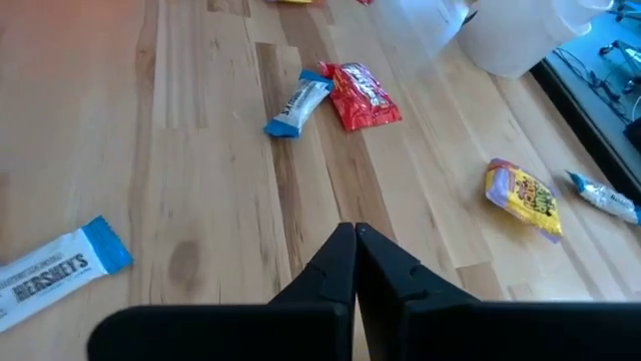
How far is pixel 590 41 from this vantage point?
9.990ft

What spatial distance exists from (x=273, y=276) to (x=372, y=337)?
0.139 meters

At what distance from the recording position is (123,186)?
21.1cm

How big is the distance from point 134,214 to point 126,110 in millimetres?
86

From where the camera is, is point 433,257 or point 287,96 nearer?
point 433,257

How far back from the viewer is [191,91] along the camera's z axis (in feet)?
0.882

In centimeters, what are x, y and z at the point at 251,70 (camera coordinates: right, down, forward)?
(-7.0, -10.3, 30.3)

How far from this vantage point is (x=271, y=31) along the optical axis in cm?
34.3

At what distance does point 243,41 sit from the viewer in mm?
321

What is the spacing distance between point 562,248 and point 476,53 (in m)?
0.267

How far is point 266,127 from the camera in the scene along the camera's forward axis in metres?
0.266

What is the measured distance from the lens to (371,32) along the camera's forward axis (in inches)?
15.84

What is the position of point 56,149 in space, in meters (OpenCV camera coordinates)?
(-0.176, -0.020, 0.210)

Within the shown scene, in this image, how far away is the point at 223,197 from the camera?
22.9 centimetres

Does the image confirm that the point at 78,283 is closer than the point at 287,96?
Yes

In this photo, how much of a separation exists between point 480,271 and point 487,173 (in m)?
0.105

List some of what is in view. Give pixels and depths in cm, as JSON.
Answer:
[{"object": "red packet", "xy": [362, 95], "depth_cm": 31.7}, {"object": "blue bar", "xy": [60, 270], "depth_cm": 17.0}]

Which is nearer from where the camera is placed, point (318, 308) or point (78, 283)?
point (318, 308)
